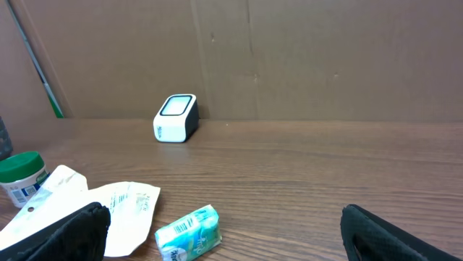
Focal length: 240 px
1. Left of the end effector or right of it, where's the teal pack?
left
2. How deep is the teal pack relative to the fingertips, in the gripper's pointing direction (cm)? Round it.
12
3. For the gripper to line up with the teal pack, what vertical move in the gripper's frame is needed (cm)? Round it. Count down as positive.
15
